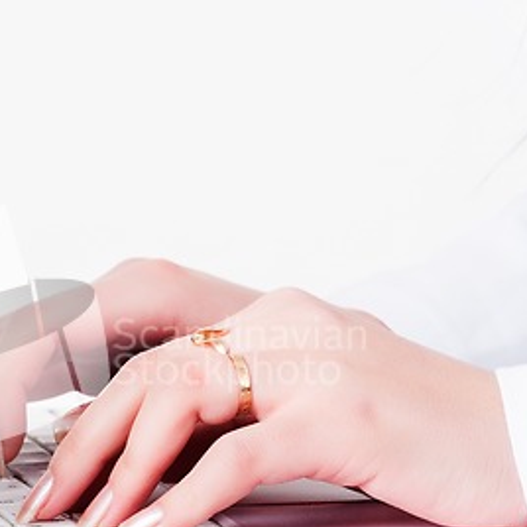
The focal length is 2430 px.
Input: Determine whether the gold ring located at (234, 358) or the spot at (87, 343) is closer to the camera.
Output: the gold ring located at (234, 358)
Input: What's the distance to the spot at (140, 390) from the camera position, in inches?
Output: 27.4 inches
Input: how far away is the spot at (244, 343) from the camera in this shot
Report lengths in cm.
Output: 71.8 centimetres
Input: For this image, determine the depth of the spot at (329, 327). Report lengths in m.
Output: 0.713 metres
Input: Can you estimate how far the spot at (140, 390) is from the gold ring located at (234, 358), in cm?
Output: 3.1 centimetres
